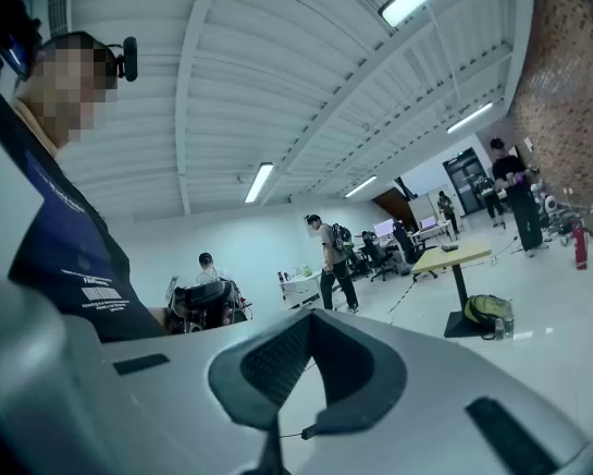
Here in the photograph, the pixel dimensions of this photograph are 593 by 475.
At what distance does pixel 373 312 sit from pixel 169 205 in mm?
4185

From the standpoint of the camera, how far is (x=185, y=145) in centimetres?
182.2

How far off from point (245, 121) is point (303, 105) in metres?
0.772

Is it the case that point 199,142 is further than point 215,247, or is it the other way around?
point 215,247

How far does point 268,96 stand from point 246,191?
7.387ft

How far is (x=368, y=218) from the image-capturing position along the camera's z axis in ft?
19.204

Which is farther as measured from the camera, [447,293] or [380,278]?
[380,278]

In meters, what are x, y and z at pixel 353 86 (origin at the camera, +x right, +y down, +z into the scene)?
(0.631, -1.771, 1.450)

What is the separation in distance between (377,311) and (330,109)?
2926mm

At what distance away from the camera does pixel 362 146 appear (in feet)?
9.979

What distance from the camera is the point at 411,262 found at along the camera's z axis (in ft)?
8.393

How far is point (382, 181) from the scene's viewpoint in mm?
4882

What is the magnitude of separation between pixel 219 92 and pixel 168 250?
9.580 ft

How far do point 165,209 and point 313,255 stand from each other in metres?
3.577

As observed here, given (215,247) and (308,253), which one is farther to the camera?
(308,253)

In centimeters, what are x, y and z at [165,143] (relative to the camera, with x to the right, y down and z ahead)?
(-169.4, -118.5, 165.4)

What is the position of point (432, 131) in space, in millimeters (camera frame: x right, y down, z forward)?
(3280, -2608, 2831)

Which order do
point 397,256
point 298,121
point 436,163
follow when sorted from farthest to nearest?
point 436,163, point 397,256, point 298,121

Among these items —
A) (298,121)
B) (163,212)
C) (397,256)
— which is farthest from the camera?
(397,256)

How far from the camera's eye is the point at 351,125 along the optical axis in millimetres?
2384

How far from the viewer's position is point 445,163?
588.5 centimetres

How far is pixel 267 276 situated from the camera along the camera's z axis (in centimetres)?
364.6

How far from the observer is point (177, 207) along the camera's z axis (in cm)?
303.0
